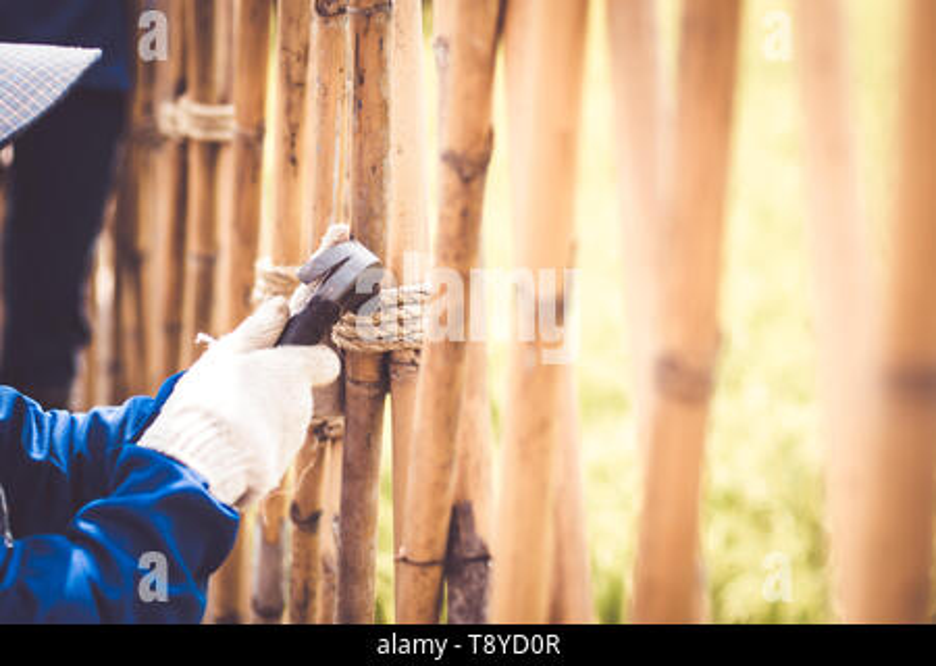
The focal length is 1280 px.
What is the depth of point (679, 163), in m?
0.788
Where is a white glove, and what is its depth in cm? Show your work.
Location: (244, 406)
Opposite edges: (200, 473), (288, 306)
Size in pixels = √((288 − 200)² + (473 − 306)²) = 189 px
Physical size ≈ 14.3 cm
Depth = focal length × physical size ÷ size in pixels = 1280 × 14.3 ÷ 189 = 96.8 cm
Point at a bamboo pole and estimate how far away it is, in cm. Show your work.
Location: (471, 502)
Opposite edges: (466, 623), (475, 311)
Size in pixels = √((475 − 466)² + (623 − 311)²) = 312 px
Physical size ≈ 25.0 cm
Depth = focal length × physical size ÷ size in pixels = 1280 × 25.0 ÷ 312 = 102.6 cm
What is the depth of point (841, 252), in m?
0.759
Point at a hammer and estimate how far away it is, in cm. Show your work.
Location: (333, 290)
Opposite edges: (290, 344), (367, 248)
Size in pixels = √((367 − 290)² + (344 − 248)²) = 123 px
Physical size ≈ 9.8 cm
Depth = focal length × physical size ÷ size in pixels = 1280 × 9.8 ÷ 123 = 102.0 cm
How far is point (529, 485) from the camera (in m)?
0.879
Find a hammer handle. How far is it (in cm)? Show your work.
Location: (310, 323)
Opposite edges: (277, 346), (335, 304)
Size in pixels = √((335 − 277)² + (346 − 304)²) = 72 px
Physical size ≈ 5.8 cm
Depth = focal length × physical size ÷ size in pixels = 1280 × 5.8 ÷ 72 = 103.1 cm
